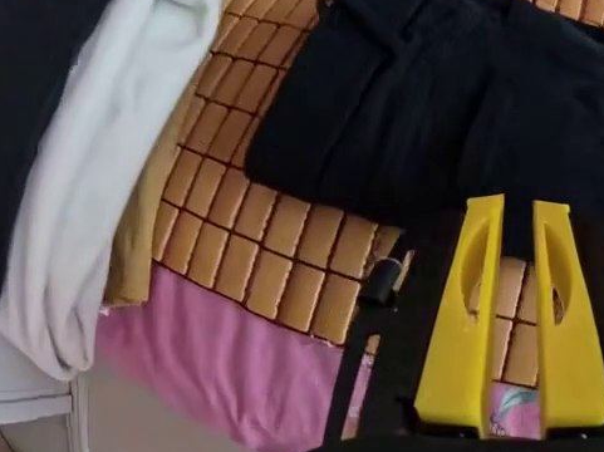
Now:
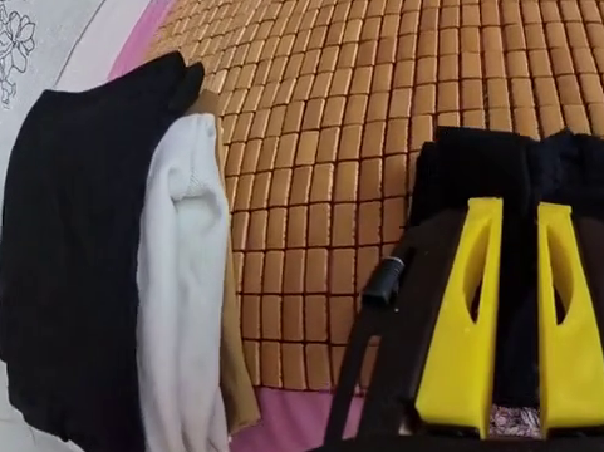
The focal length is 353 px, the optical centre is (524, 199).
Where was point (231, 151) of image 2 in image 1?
out of view
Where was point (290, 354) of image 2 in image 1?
[210, 240]
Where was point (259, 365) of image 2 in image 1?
[168, 238]
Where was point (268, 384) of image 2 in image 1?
[169, 265]
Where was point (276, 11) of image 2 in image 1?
out of view
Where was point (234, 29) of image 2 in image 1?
out of view
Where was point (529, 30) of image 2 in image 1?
out of view
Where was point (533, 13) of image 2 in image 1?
out of view
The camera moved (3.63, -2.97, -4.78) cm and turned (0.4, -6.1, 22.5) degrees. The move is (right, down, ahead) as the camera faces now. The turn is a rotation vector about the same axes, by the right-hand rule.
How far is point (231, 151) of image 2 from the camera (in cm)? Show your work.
Match in image 1: out of view, so can't triangulate
Depth by eye ≈ 30.0 cm
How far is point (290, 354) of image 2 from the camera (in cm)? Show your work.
Match in image 1: (210, 240)
Lens distortion: too large to triangulate
Depth by eye ≈ 23.7 cm
